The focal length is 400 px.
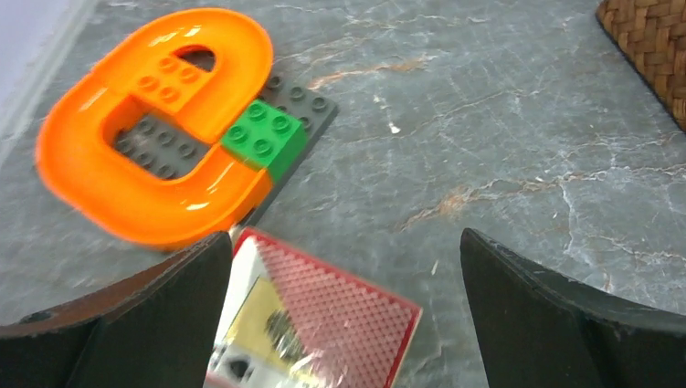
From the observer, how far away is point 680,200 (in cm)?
20.4

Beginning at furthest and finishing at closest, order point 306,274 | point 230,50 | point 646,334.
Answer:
point 230,50
point 306,274
point 646,334

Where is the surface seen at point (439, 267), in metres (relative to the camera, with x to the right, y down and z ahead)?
(0.048, 0.037, 0.196)

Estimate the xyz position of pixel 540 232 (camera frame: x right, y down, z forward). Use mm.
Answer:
(102, 20, 201)

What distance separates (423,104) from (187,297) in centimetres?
17.9

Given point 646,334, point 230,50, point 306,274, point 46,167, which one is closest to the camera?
point 646,334

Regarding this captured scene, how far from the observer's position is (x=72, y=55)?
0.273m

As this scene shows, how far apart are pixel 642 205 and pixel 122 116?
285mm

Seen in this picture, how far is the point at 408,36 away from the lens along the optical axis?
0.264 meters

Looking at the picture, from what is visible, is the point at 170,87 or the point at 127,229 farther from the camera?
the point at 170,87

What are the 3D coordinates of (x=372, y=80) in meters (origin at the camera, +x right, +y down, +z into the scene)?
(0.019, -0.072, 0.249)

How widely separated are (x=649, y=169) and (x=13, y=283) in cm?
34.4

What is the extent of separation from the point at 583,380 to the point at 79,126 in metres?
0.240

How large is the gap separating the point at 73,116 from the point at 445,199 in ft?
0.671

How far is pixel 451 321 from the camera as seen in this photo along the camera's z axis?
0.606 feet

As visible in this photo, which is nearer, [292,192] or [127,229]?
[127,229]

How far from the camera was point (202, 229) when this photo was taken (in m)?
0.183

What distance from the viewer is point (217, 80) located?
8.70 inches

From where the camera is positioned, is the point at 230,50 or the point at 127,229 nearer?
the point at 127,229

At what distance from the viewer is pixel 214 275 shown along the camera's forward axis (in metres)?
0.132

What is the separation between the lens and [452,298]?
189 mm

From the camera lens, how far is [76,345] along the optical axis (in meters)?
0.068

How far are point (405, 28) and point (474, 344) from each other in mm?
203
